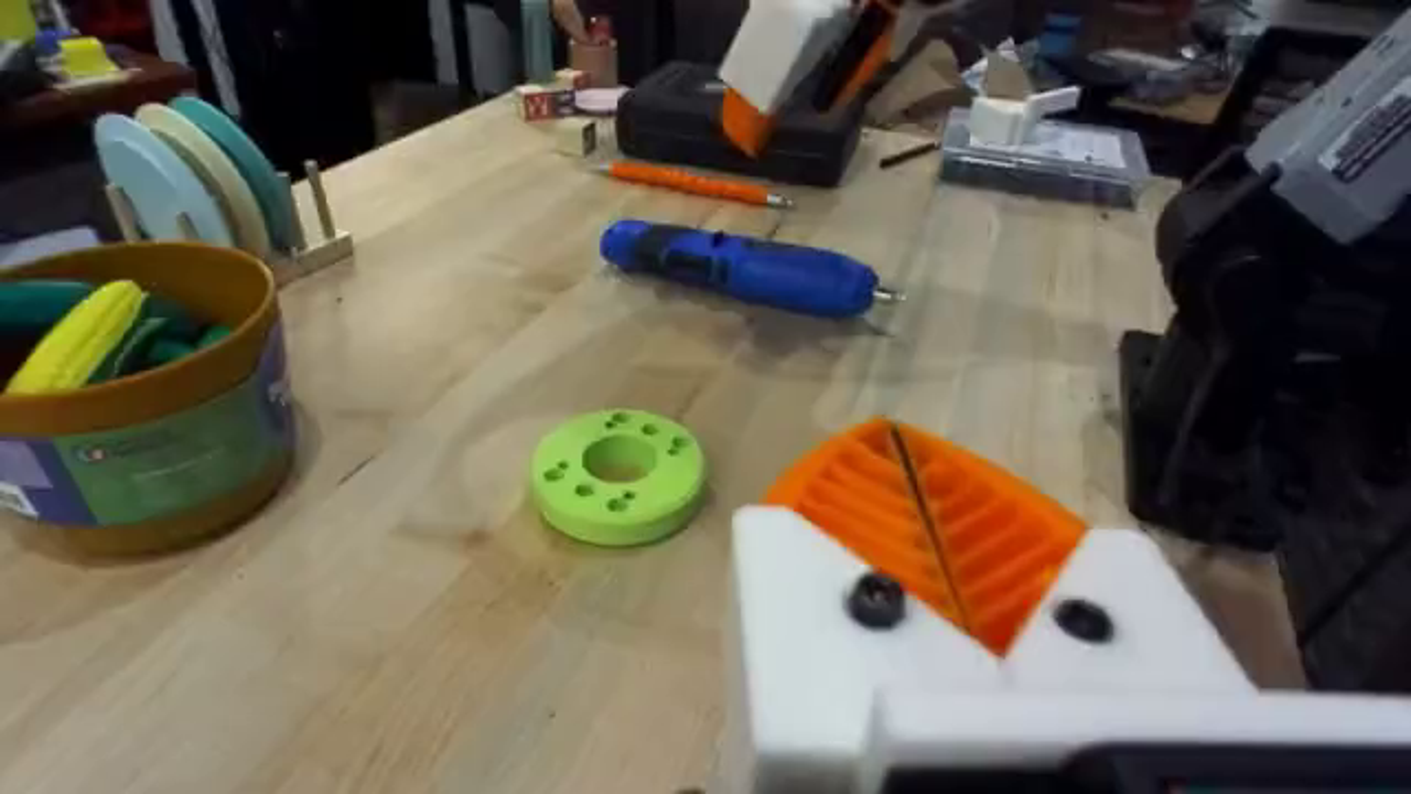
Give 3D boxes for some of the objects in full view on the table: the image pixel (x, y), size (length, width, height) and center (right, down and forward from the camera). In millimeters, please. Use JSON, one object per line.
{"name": "green plastic ring", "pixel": [622, 477], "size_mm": [85, 83, 21], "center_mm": [-44, 44, 406]}

